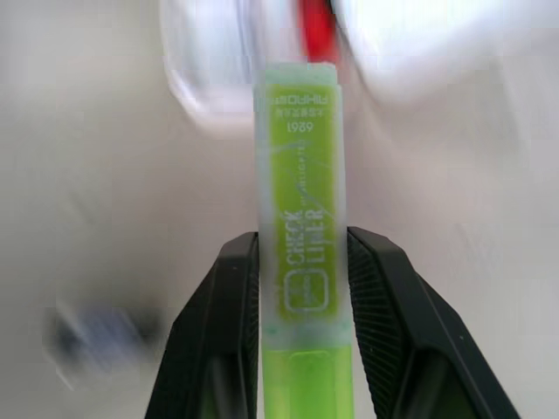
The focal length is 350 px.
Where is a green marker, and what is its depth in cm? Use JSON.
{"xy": [301, 263], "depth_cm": 8.9}
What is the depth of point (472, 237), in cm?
18.7
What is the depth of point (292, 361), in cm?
8.8
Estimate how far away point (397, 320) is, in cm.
6.0
